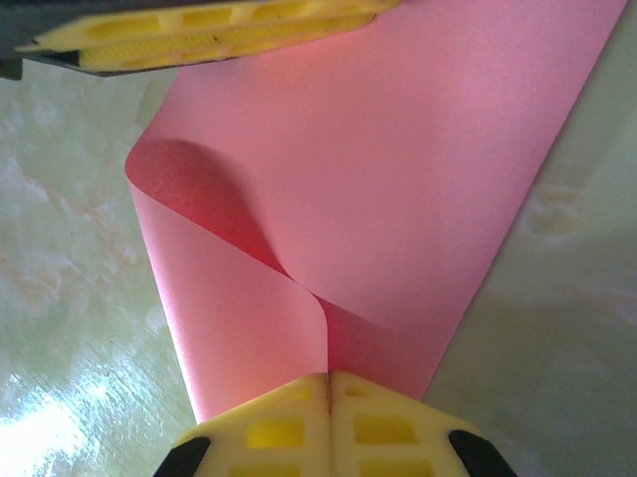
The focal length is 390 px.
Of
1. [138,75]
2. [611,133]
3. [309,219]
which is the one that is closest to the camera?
[611,133]

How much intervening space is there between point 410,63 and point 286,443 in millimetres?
81

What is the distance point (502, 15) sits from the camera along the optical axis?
0.239 feet

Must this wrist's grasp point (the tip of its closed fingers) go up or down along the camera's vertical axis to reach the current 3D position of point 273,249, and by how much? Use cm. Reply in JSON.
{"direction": "up", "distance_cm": 3.4}

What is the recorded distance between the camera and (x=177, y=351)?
122 mm

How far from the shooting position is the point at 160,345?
0.126m

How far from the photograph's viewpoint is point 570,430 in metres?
0.072

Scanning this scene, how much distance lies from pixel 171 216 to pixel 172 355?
0.148ft

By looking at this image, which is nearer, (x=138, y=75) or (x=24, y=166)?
(x=138, y=75)

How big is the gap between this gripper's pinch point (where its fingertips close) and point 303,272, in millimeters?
29

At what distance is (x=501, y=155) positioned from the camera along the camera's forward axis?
0.075m

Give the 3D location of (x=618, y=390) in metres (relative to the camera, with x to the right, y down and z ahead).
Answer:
(0.053, 0.027, 0.068)

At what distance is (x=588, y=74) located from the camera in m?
0.067

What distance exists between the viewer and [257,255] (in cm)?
10.2

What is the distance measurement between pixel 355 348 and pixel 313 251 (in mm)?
25

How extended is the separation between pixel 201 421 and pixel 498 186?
0.104 meters

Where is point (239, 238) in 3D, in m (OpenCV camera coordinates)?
(-0.022, 0.000, 0.104)

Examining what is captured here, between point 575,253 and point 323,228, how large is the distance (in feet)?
0.168

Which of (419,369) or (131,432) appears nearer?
(419,369)

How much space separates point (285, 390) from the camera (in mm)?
81

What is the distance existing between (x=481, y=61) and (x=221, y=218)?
73 mm

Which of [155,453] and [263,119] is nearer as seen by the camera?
[263,119]

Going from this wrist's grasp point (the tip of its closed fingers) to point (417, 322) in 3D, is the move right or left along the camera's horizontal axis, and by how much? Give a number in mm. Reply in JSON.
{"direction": "right", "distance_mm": 19}

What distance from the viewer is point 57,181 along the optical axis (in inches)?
5.90

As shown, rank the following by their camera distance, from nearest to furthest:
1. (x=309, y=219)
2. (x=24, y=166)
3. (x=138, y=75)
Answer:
(x=309, y=219) → (x=138, y=75) → (x=24, y=166)

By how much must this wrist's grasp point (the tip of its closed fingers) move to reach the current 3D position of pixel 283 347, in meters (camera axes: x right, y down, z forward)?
(-0.012, -0.009, 0.007)

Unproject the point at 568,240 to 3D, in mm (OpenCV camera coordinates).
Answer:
(45, 0, 70)
